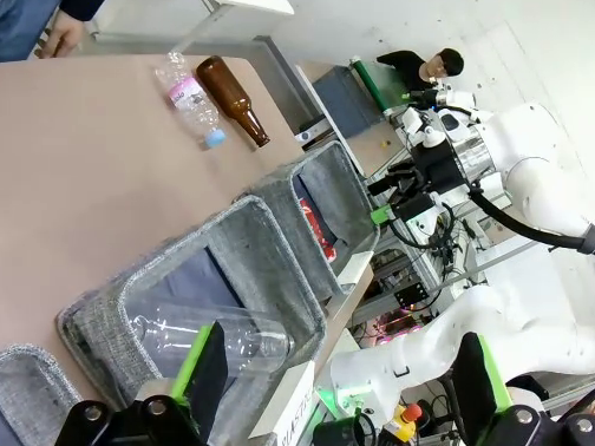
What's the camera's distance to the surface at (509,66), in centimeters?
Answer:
331.6 centimeters
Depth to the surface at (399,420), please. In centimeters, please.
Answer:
93.7 centimeters
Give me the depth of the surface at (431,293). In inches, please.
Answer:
78.3 inches
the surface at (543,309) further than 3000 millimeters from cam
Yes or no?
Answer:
no
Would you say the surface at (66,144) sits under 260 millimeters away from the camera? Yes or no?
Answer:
no
